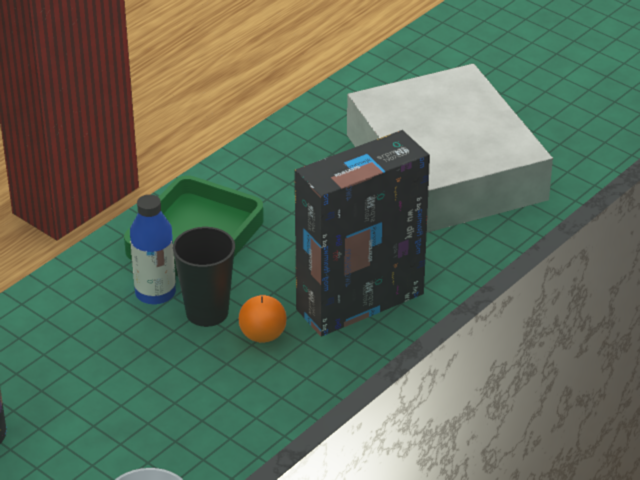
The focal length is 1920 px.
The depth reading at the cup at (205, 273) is 2.4 metres.
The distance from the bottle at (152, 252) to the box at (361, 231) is 0.3 metres.
